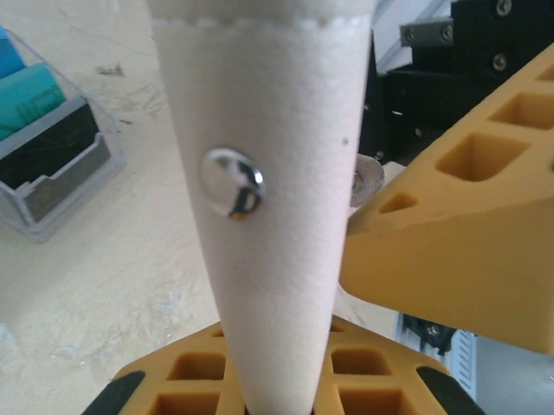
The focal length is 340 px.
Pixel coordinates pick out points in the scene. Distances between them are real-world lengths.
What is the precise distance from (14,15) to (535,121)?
464 millimetres

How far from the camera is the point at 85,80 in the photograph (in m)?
0.35

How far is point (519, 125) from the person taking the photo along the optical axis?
2.47 inches

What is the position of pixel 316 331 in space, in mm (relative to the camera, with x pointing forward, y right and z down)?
(52, 7, 19)

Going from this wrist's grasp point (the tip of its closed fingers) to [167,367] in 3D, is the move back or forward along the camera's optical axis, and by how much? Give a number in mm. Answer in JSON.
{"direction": "back", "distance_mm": 30}

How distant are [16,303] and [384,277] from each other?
0.846 feet

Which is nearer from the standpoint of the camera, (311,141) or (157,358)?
(311,141)

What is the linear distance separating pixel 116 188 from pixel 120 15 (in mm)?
268

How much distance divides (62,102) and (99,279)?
148mm

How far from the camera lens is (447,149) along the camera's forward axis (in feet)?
0.20

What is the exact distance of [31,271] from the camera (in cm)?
23.8

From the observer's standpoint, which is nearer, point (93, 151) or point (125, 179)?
point (93, 151)

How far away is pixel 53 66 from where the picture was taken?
1.111 ft

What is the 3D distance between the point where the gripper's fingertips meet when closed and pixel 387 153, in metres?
0.12

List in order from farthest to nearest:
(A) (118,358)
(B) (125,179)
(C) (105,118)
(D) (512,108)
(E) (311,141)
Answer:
(C) (105,118), (B) (125,179), (A) (118,358), (D) (512,108), (E) (311,141)

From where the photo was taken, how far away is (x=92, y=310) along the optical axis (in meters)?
0.24

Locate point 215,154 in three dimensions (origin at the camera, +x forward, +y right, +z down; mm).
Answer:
(42, -7, -6)

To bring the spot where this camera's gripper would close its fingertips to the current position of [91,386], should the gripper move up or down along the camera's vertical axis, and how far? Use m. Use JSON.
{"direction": "down", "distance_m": 0.086}

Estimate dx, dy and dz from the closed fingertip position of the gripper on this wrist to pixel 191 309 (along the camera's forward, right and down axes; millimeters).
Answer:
(188, -69, 53)

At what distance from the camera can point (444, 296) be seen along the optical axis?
5.9 centimetres

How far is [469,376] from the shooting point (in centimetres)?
40.9

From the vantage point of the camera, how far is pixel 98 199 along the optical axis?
0.29 meters

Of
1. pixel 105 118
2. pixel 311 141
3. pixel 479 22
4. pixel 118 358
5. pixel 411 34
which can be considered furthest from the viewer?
pixel 105 118

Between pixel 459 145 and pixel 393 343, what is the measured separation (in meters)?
0.04

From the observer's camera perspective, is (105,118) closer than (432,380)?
No

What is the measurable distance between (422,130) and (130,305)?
0.24 metres

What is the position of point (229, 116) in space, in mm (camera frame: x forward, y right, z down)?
(40, -5, -11)
